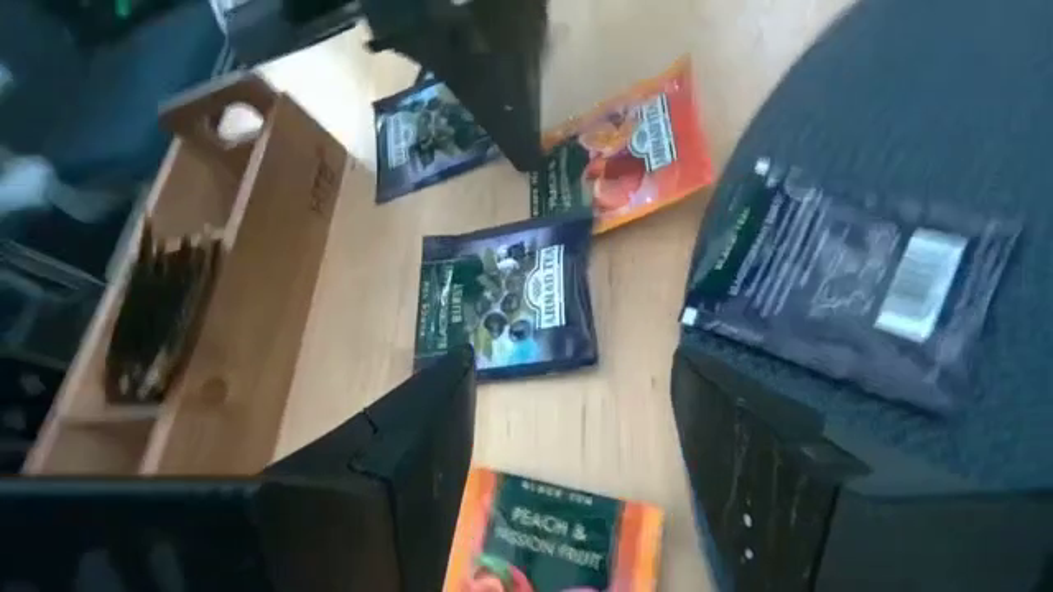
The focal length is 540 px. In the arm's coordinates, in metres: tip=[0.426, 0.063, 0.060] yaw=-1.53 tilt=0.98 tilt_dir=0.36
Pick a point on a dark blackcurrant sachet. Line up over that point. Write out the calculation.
Dark blackcurrant sachet: at (505, 303)
Where the gripper would land: (653, 462)
Error right in the image ≈ -0.047 m
Error up in the image ≈ 0.064 m
Image right, in the arm's axes = (cos(yaw), sin(yaw)) = (cos(-1.53), sin(-1.53)) = (0.041, -0.999)
Image up, in the arm's axes = (-sin(yaw), cos(yaw)) = (0.999, 0.041)
Move = error right * image right + error up * image up = -0.047 * (0.041, -0.999) + 0.064 * (0.999, 0.041) = (0.062, 0.050) m
Goal = tip + move = (0.426, 0.063) + (0.062, 0.050) = (0.488, 0.113) m
Length of the move = sqrt(0.062^2 + 0.050^2) = 0.080 m
Lined up before moving (within 0.02 m)? 0.080 >= 0.02, so no
